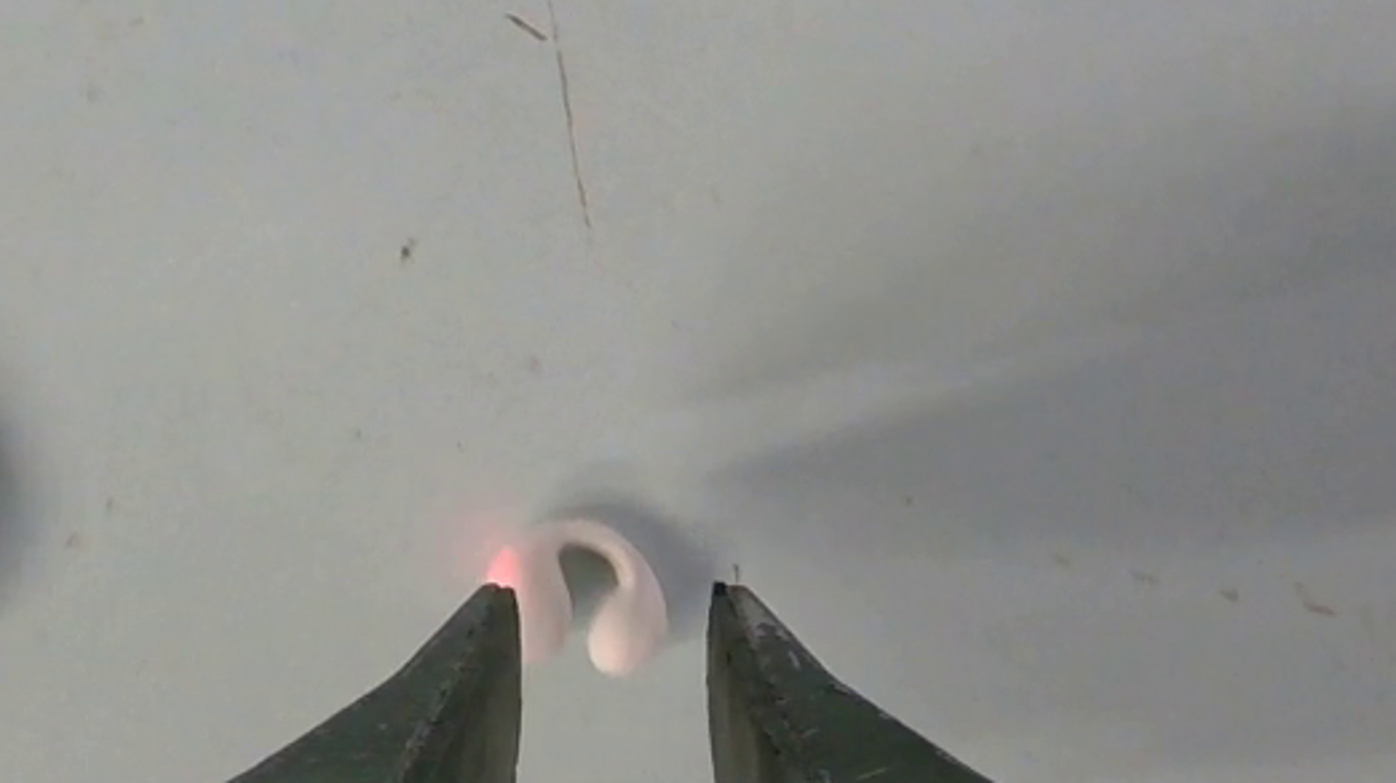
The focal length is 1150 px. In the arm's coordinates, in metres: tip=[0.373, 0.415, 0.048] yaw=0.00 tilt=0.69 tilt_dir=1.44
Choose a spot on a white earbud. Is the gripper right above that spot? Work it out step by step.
White earbud: at (635, 615)
Going straight down, the gripper lands at: (594, 550)
Offset right in the picture: about 0.006 m
Offset up in the picture: about -0.011 m
Picture right, in the arm's axes = (cos(yaw), sin(yaw)) = (cos(0.00), sin(0.00)) = (1.000, 0.000)
Picture up, in the arm's axes = (-sin(yaw), cos(yaw)) = (0.000, 1.000)
Move = offset right * picture right + offset up * picture up = 0.006 * (1.000, 0.000) + (-0.011) * (0.000, 1.000) = (0.006, -0.011) m
Target = tip + move = (0.373, 0.415) + (0.006, -0.011) = (0.379, 0.404) m
Distance to move = sqrt(0.006^2 + (-0.011)^2) = 0.013 m
Lined up (within 0.02 m)? 0.013 < 0.02, so yes
